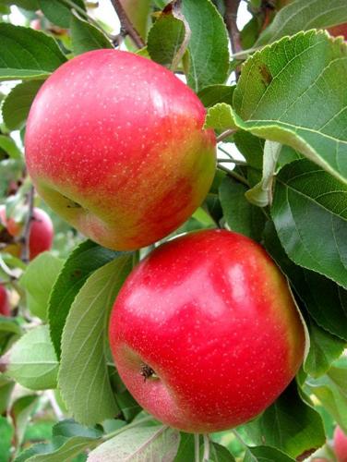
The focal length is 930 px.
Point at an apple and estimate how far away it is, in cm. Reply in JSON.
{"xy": [119, 148], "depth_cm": 32.7}
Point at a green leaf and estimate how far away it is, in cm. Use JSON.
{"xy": [90, 345], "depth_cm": 41.0}
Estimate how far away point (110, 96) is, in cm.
33.1
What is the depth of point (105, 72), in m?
0.338
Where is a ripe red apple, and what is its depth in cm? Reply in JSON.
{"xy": [207, 332], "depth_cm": 34.4}
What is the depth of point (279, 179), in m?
0.377
